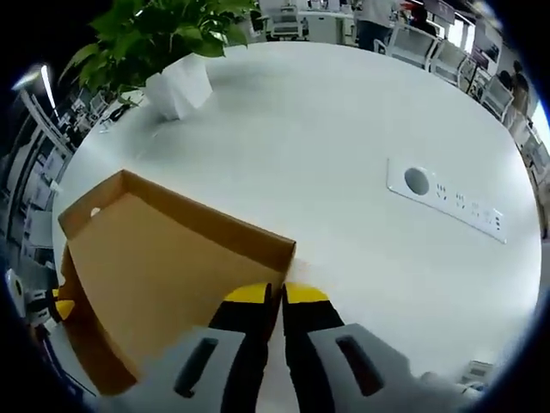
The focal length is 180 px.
Input: Need to know how much deeper the white counter at 343,130 is than the lid at 163,259. Tell me briefly.
Output: About 0.072 m further away.
Input: The white counter at 343,130 is how far from the lid at 163,259? Tell me briefly.
Output: They're about 0.292 m apart.
Input: Which one is closer to the lens, the spot at 204,107 or the spot at 411,192, in this image? Tell me briefly.
Output: The spot at 411,192 is in front.
